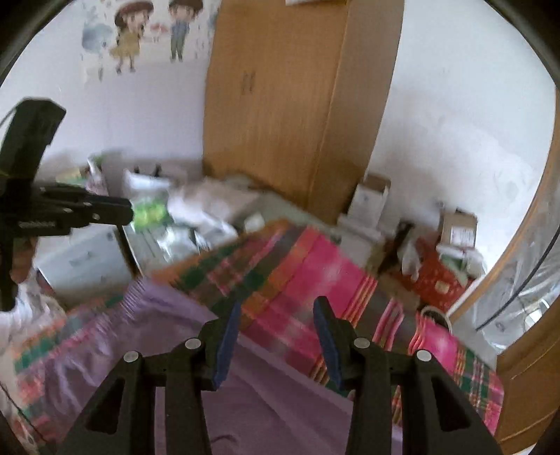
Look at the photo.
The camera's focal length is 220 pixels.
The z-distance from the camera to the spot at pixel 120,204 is 15 centimeters.
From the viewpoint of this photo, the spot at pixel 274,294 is 35 centimeters away.
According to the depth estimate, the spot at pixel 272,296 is 35 centimeters from the camera.
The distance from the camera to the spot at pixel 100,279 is 64 centimeters.
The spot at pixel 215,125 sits 99 centimeters from the camera.
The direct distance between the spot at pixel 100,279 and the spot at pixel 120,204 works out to 78 centimeters.
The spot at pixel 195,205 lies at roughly 60 centimeters from the camera.
